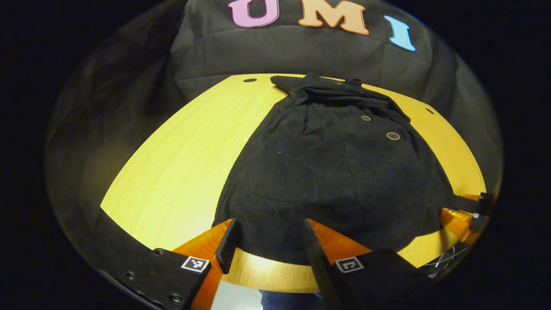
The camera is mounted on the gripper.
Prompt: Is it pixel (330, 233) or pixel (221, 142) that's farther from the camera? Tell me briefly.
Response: Between pixel (330, 233) and pixel (221, 142), the object deeper in the scene is pixel (221, 142).

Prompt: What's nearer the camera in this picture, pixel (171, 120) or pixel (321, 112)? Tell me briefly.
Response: Comparing how far pixel (171, 120) and pixel (321, 112) are from the camera, the nearer is pixel (321, 112).

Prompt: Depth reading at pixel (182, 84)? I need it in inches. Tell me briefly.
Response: The range from the camera to pixel (182, 84) is 27.9 in.

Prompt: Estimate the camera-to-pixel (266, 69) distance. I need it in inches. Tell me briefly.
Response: The z-distance from the camera to pixel (266, 69) is 26.3 in.

